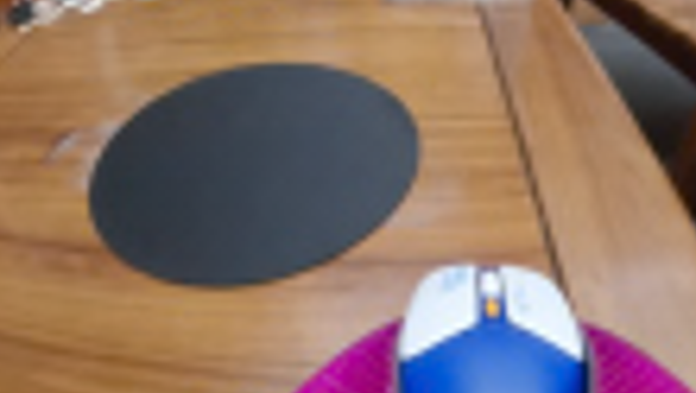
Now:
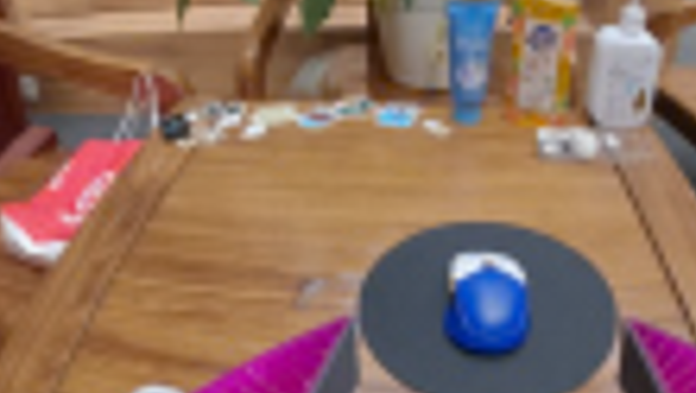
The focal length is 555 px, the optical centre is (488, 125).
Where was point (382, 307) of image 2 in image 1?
[122, 157]
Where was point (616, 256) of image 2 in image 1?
[445, 98]
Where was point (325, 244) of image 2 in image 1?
[101, 97]
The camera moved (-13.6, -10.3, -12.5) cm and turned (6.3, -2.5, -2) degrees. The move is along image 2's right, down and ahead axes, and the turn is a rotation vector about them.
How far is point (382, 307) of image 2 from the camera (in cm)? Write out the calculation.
In image 1: (122, 157)
Lens distortion: too large to triangulate
Estimated depth ≈ 43.0 cm
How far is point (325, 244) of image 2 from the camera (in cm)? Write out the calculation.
In image 1: (101, 97)
Lens distortion: too large to triangulate
Estimated depth ≈ 49.6 cm
